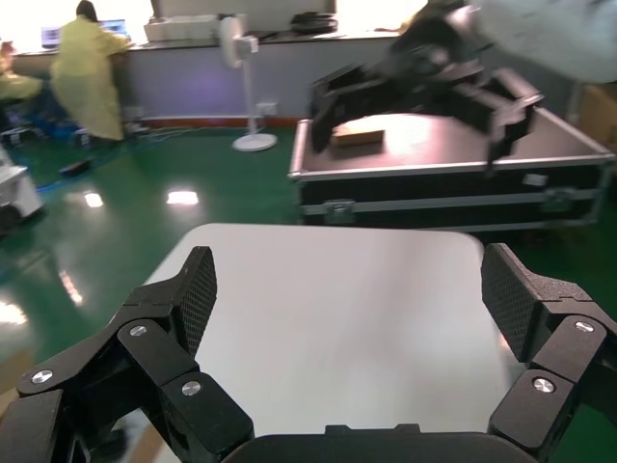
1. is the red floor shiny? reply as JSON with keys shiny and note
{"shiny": true, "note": "the floor is green, not red"}
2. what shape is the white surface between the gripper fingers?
Rectangular with rounded corners
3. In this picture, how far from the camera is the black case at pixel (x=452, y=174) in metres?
1.73 m.
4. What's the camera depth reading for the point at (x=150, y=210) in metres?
2.40 m.
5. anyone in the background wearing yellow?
Yes, there's a person in a yellow gown near the back wall.
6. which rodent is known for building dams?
Beavers are known for building dams.
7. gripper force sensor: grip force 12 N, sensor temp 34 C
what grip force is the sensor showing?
The grip force reads 12 N.
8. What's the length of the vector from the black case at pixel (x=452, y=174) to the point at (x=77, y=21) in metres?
2.87 m.
